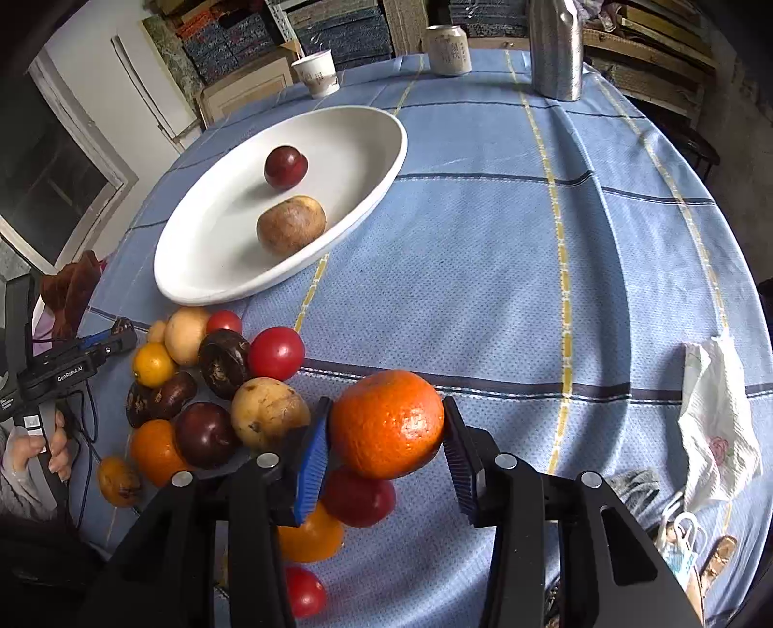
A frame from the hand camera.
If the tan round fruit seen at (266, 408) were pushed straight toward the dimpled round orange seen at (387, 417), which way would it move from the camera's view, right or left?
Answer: right
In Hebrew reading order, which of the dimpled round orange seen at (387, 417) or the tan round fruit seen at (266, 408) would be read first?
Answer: the dimpled round orange
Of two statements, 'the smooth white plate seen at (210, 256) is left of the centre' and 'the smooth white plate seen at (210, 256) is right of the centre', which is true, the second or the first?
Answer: the first
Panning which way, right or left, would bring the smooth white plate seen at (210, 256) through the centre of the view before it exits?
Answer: left
